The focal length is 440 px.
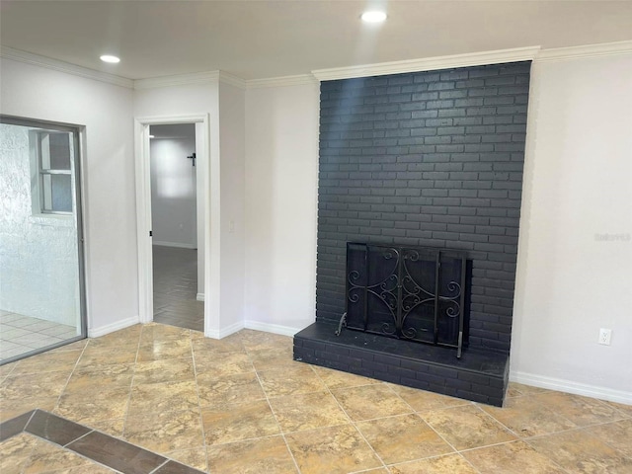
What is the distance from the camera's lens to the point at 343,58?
3.30 metres

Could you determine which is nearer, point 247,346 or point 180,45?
point 180,45

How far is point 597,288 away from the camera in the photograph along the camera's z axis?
3027 millimetres

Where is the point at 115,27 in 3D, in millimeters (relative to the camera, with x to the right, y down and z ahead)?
(-1225, -1279, 2695)

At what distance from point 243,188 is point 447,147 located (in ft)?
6.28

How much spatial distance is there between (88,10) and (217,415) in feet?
8.12

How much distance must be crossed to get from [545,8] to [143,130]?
137 inches

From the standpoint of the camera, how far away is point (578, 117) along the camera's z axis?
3.00 m

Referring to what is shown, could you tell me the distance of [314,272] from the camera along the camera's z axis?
4.01 metres

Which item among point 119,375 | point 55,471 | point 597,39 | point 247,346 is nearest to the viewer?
point 55,471

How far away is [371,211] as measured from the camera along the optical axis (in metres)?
3.65

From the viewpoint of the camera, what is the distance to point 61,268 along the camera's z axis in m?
3.92

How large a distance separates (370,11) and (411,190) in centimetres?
146

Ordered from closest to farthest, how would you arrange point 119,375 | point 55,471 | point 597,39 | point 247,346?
point 55,471 → point 597,39 → point 119,375 → point 247,346

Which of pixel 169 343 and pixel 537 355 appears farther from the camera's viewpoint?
pixel 169 343

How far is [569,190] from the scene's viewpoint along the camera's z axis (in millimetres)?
3051

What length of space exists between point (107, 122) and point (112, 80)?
38cm

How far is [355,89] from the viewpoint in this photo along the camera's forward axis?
11.9ft

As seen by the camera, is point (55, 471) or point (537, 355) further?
point (537, 355)

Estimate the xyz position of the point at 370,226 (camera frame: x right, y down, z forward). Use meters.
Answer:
(0.45, -0.09, 3.66)

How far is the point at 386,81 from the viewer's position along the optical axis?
3490 mm

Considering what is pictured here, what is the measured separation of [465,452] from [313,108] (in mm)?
2846

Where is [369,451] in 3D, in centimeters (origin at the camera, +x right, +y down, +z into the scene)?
(29, 117, 241)
